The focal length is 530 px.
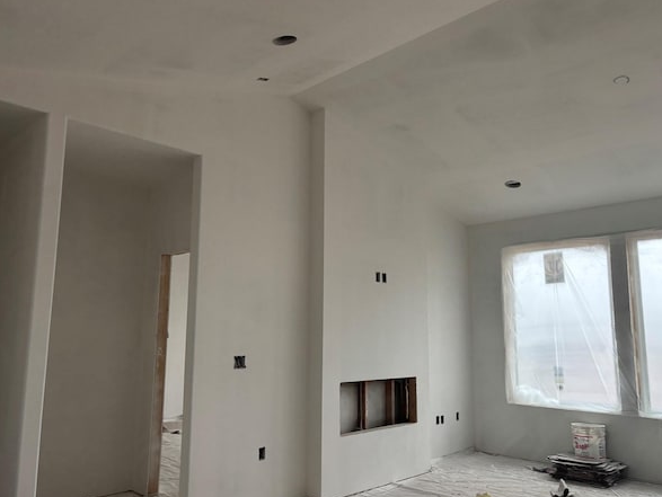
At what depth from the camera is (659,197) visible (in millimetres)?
5556

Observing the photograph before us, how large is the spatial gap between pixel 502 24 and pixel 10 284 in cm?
360

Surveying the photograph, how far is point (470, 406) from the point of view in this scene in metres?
6.72

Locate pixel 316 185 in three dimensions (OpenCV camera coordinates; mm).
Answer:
(-137, -594, 4967)

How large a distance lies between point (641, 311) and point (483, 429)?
241 centimetres

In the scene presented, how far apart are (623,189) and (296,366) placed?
3.88 metres

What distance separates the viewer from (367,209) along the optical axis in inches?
208

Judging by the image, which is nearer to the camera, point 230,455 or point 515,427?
point 230,455

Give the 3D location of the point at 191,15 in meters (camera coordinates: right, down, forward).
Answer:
(-0.72, -1.20, 2.73)

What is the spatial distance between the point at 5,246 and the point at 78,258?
1.07 m

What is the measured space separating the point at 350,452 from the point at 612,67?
3788mm

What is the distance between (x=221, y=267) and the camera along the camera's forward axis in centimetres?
420

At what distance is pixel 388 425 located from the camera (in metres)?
5.42

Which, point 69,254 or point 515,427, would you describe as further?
point 515,427

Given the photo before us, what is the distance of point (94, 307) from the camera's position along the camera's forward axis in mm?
4724

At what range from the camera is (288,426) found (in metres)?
4.51

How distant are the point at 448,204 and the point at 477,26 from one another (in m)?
3.31

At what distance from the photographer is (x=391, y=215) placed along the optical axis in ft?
18.2

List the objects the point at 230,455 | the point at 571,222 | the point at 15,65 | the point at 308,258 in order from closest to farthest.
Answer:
the point at 15,65
the point at 230,455
the point at 308,258
the point at 571,222

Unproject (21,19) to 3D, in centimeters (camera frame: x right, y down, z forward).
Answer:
(-147, -109, 255)

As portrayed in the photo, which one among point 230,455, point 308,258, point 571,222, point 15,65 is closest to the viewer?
point 15,65

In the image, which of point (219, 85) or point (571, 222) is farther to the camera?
point (571, 222)

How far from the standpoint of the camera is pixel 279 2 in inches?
107
